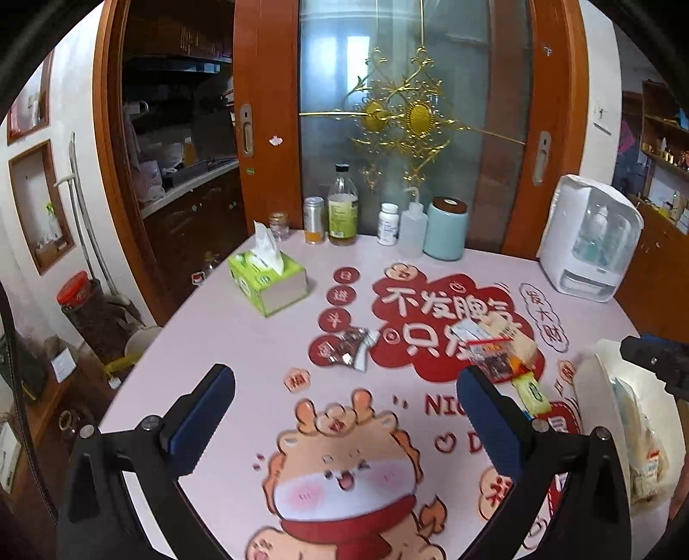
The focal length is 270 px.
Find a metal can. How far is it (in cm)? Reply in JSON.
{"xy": [314, 205], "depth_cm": 60.7}
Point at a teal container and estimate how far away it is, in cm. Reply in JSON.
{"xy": [448, 216], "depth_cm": 54.7}
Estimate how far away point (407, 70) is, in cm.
45.6
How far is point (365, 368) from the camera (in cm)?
37.0
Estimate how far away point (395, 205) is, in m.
0.678
